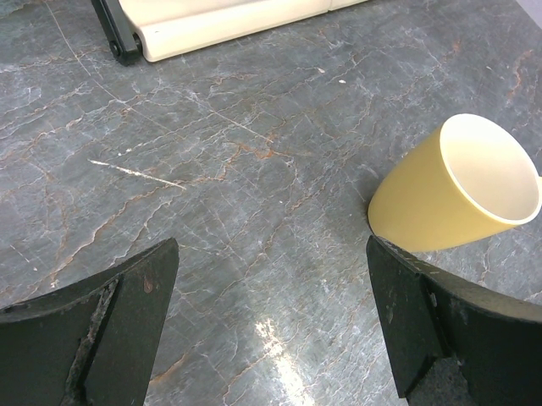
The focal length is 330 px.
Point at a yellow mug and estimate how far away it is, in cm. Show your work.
Location: (420, 213)
Edges: (413, 149), (488, 236)
Apparent size = sqrt((488 - 413)**2 + (236 - 149)**2) = 115 px
True size ~ 7.2 cm
Distance = focal length * true size / apparent size = 330 * 7.2 / 115 = 20.7 cm
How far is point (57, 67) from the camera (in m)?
0.254
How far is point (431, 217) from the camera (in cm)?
21.8
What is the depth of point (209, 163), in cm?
26.3
